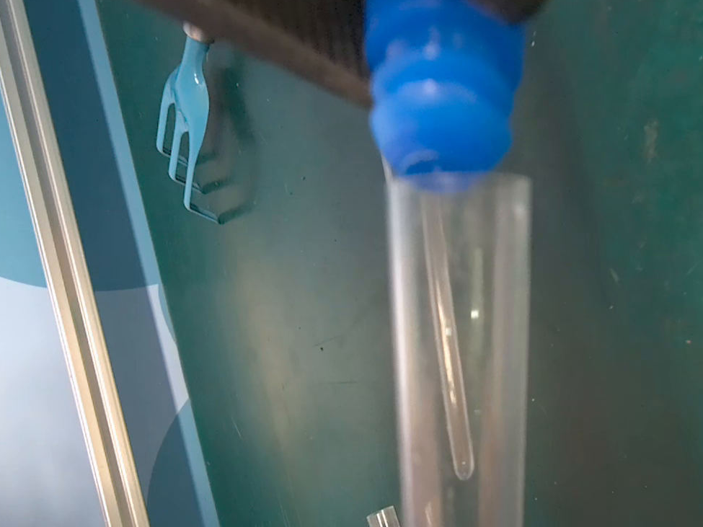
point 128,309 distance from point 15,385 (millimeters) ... 103
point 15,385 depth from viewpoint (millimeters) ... 479
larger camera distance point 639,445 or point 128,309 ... point 128,309
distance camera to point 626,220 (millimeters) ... 133
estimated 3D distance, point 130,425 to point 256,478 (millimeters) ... 163
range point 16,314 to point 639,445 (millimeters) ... 520
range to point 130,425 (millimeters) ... 492
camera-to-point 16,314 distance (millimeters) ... 495
